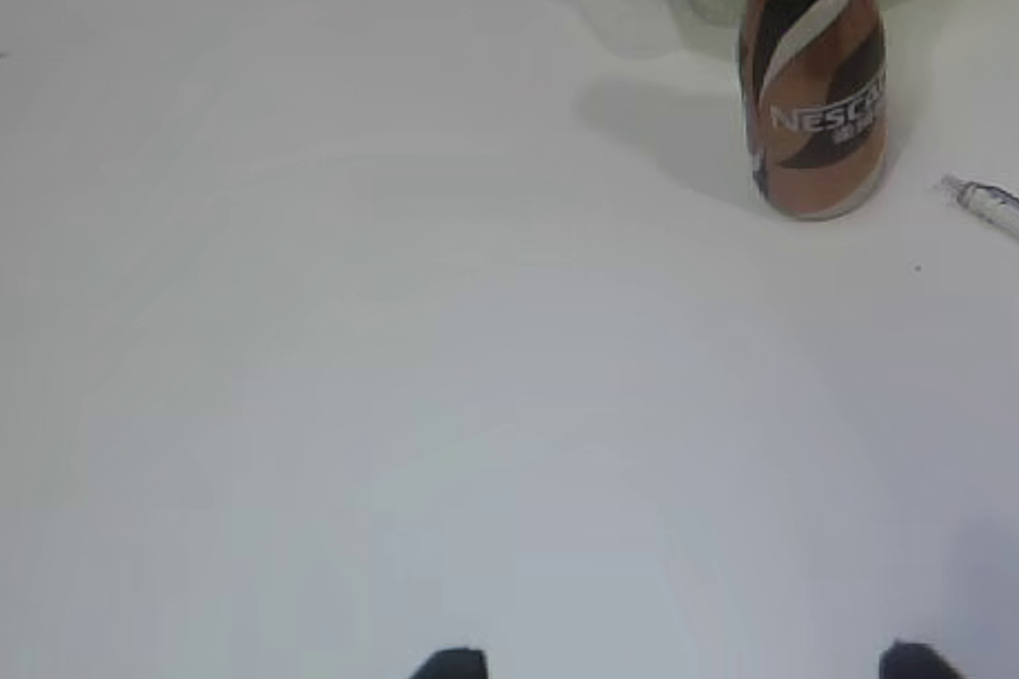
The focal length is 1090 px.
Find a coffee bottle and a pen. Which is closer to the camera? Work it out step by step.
Coffee bottle: at (813, 29), depth ≈ 38.7 cm
Pen: at (1000, 207), depth ≈ 44.7 cm
Compare the depths: 38.7 < 44.7
Closer to the camera: coffee bottle
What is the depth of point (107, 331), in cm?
51.2
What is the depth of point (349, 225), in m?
0.52
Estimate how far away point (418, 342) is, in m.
0.48
